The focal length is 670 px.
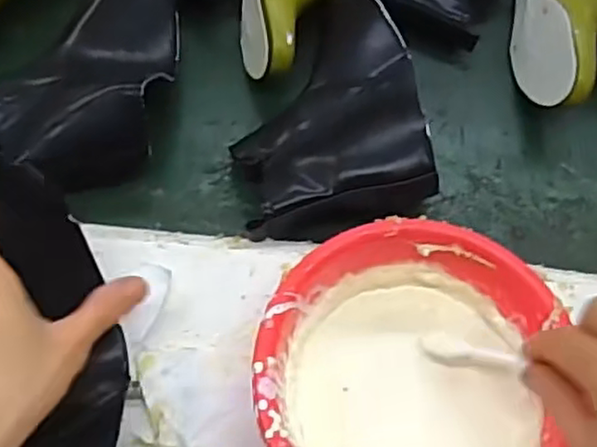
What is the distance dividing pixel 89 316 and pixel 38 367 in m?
0.045

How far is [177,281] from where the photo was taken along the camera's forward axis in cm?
48.8

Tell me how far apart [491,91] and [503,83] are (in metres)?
0.018

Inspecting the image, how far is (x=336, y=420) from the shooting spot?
1.390ft

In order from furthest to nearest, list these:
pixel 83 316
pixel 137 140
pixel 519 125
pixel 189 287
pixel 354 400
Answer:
1. pixel 519 125
2. pixel 137 140
3. pixel 189 287
4. pixel 354 400
5. pixel 83 316

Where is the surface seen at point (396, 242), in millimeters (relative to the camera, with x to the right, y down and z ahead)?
(65, 12, 437)

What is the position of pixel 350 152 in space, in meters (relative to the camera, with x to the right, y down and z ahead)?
(0.041, -0.055, 0.516)

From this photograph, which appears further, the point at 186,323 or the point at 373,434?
the point at 186,323

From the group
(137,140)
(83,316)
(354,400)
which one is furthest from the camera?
(137,140)

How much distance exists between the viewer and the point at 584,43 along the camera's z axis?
56.5 centimetres

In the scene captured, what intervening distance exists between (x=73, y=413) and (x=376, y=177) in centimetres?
26.1

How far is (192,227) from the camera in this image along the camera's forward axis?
0.553 meters

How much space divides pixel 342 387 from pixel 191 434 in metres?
0.101

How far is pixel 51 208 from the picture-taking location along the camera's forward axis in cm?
39.2

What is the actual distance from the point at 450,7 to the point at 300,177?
0.269m

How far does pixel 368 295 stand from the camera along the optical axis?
46.9 cm

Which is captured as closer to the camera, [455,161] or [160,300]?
[160,300]

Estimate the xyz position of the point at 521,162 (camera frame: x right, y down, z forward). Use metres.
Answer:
(0.203, -0.055, 0.597)

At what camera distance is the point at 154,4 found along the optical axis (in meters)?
0.624

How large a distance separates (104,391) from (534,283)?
27.4cm

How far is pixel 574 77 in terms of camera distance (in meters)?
0.558

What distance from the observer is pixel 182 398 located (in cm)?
44.9

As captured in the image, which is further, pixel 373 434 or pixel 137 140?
pixel 137 140
